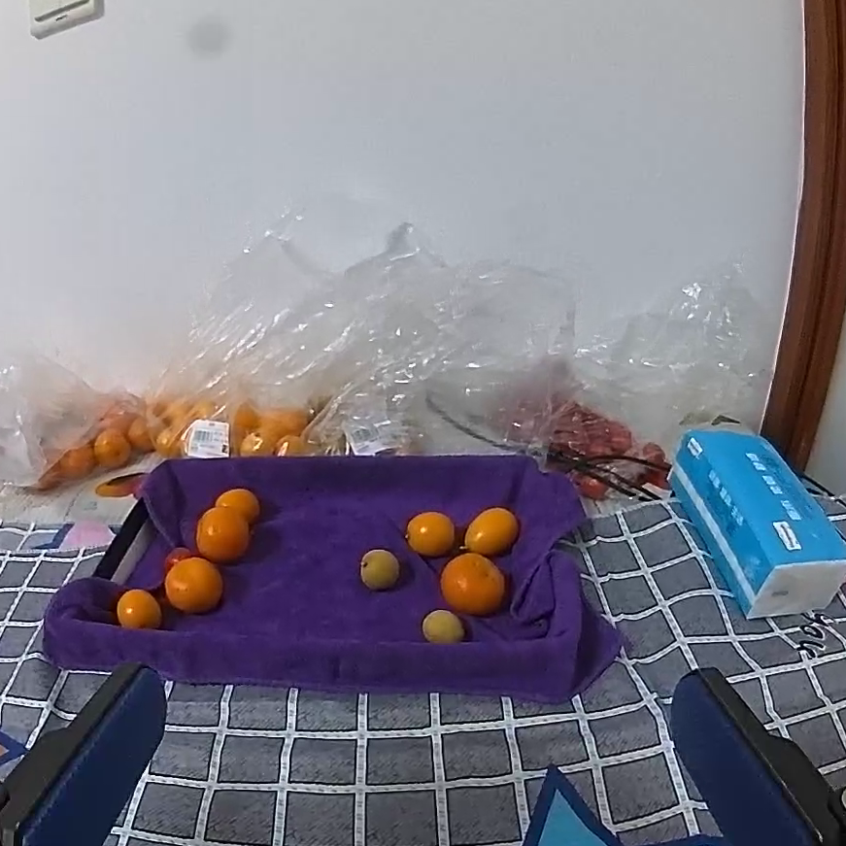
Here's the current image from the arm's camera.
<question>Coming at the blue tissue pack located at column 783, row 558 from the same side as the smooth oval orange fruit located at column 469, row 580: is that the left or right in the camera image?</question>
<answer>Left</answer>
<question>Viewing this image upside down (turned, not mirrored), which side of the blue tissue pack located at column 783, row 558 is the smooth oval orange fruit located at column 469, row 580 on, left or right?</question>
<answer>Right</answer>
